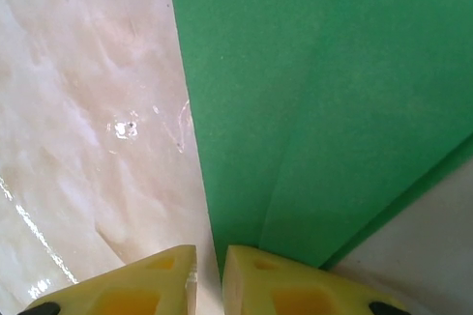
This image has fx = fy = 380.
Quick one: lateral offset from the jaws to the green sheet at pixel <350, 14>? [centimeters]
right: 2.4 cm

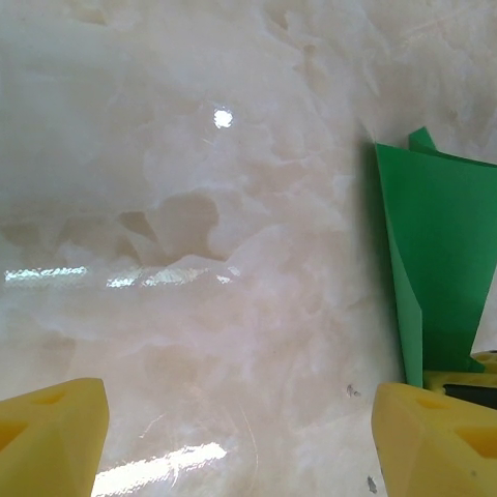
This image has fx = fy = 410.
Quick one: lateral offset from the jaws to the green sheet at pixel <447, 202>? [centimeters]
right: 11.1 cm

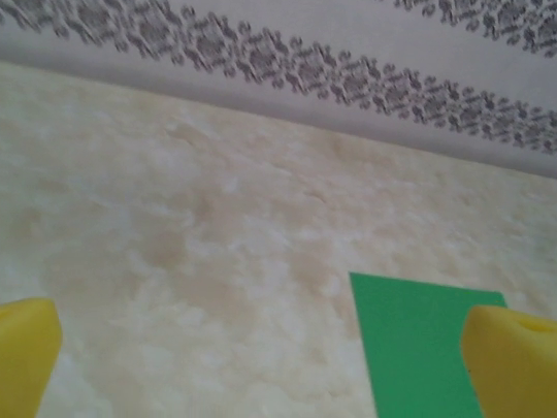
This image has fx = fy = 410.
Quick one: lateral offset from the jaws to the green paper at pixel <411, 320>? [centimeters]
right: 13.9 cm

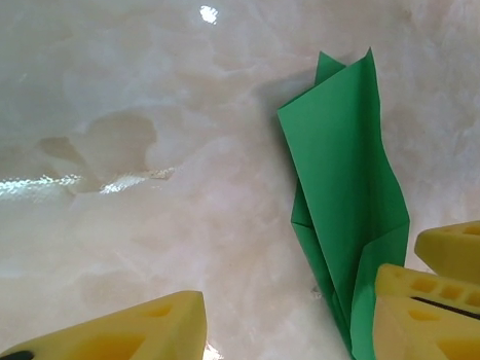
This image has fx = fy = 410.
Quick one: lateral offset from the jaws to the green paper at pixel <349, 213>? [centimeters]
right: 3.3 cm

